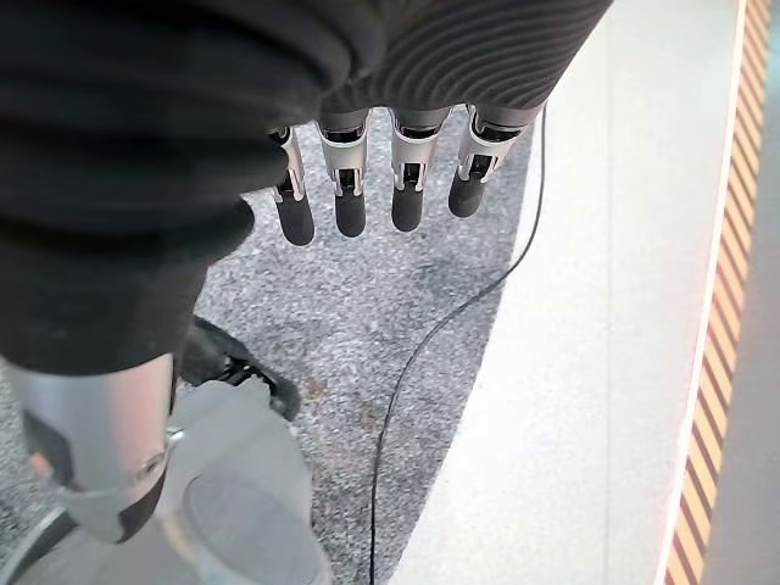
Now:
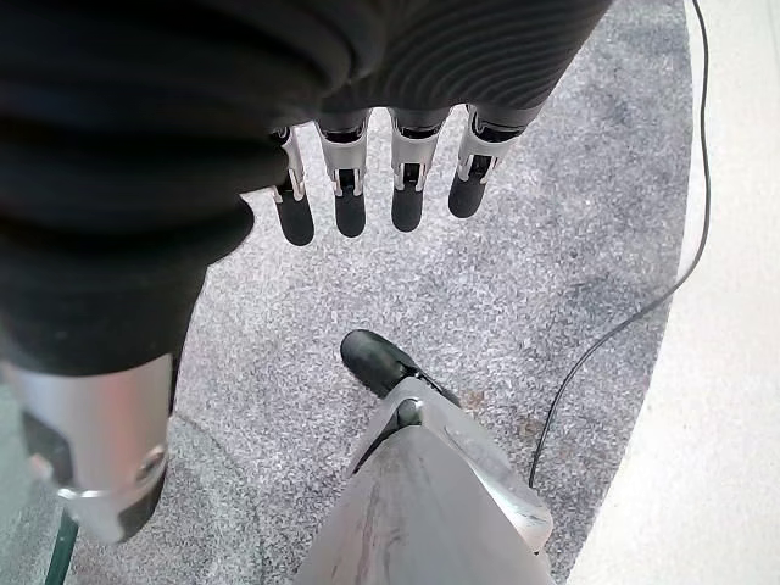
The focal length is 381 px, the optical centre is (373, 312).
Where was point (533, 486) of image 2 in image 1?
[371, 473]
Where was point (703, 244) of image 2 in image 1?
[534, 233]
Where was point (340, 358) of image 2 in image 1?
hidden
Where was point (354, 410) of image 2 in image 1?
hidden
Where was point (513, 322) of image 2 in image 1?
[361, 304]
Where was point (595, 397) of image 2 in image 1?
[434, 379]
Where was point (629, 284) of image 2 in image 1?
[470, 268]
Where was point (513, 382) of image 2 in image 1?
[358, 367]
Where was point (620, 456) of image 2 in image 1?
[453, 434]
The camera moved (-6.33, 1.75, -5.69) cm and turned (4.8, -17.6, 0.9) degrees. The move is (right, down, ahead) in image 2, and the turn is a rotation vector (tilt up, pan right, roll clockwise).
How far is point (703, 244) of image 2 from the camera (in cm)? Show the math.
In image 1: (534, 233)
Lens distortion: small
Corrected for the turn = (534, 233) rotated by (-4.8, 17.6, -0.9) degrees = (693, 249)
Parallax in x = 693 - 703 = -10 px
Pixels from centre = 693 - 373 = 320 px
Depth = (focal length × move right - pixels from centre × move ahead) / parallax = (381 × (-6.33) - 320 × (-5.69)) / (-10) = (-2411.73 - (-1820.8)) / (-10) = -590.93 / (-10) = 59.1 cm
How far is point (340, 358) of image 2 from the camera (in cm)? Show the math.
In image 1: hidden, so can't triangulate
Depth ≈ 58.1 cm
